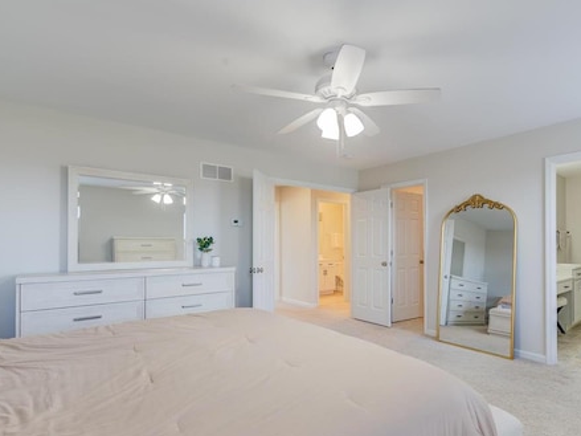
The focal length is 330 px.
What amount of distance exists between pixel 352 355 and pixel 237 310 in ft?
4.00

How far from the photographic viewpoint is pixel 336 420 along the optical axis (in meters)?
0.91

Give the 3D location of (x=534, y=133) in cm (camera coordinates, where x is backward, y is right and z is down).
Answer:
(-316, 255, -89)

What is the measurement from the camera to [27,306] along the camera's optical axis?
285 cm

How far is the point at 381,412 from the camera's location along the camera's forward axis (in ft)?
3.12

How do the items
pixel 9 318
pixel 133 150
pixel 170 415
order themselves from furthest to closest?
pixel 133 150, pixel 9 318, pixel 170 415

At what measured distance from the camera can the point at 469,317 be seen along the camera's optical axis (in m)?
3.67

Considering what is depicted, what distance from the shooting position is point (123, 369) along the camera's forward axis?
1.42 metres

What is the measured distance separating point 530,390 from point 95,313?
12.0ft

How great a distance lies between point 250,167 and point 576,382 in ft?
13.3

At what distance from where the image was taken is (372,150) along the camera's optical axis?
4.17 metres

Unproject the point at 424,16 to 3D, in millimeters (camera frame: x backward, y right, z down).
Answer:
(-1712, 710, -1046)

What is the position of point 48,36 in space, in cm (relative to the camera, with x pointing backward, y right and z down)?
(-226, -136, -104)

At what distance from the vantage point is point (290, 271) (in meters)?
6.90

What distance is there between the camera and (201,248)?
3925 millimetres

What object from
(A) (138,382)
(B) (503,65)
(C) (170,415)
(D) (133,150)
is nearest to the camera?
(C) (170,415)

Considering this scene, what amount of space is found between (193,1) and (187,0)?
0.10 feet

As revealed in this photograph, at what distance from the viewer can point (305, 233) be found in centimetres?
659

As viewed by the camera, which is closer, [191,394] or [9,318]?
[191,394]

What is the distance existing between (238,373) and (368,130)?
1.93 m

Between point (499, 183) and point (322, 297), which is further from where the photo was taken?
point (322, 297)

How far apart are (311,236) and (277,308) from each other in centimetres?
152

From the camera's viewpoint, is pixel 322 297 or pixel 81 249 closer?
pixel 81 249
